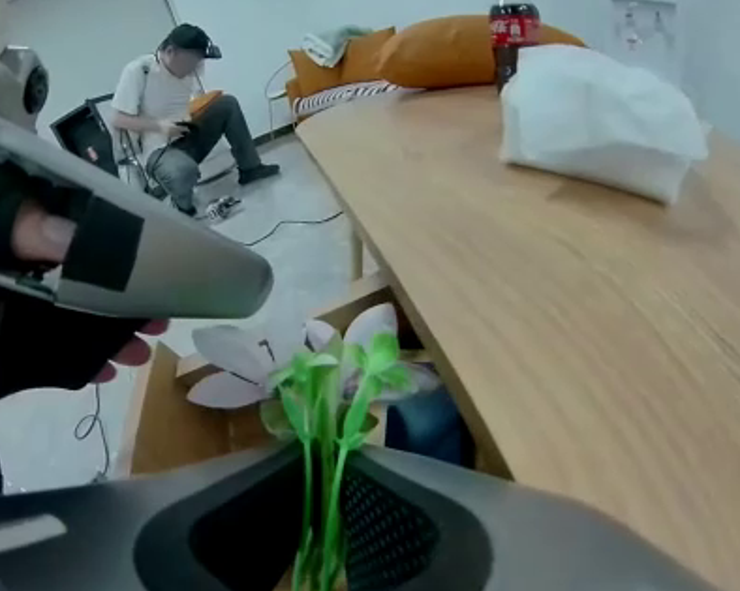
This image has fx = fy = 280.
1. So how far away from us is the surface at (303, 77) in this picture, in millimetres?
1777mm
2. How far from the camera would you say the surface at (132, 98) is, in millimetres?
930mm
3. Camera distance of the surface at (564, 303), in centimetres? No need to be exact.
8cm
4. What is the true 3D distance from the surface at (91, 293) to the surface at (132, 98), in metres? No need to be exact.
1.70m
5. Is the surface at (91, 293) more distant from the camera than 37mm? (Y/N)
Y
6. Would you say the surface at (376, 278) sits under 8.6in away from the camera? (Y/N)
Y
